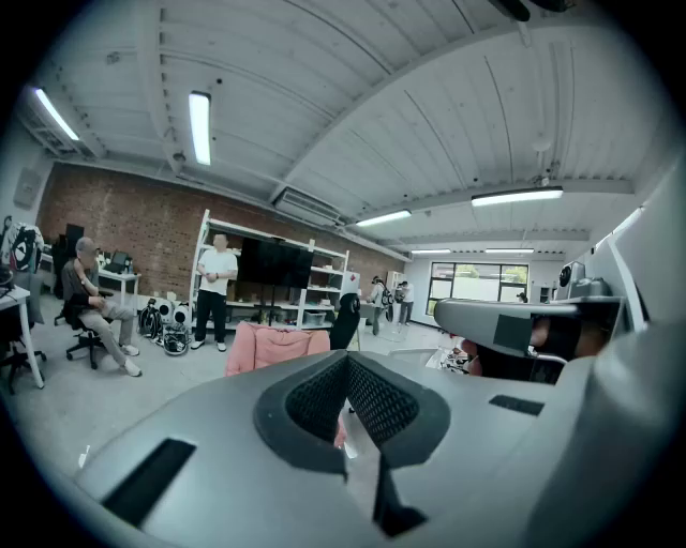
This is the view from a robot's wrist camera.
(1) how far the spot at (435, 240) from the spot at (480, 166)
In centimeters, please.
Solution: 294.3 centimeters
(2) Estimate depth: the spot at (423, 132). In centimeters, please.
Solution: 126.9 centimeters
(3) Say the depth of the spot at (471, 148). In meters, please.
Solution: 1.257 meters
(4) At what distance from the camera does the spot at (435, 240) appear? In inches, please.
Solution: 166.5 inches
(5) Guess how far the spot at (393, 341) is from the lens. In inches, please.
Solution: 142.5 inches
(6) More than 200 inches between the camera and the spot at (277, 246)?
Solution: No
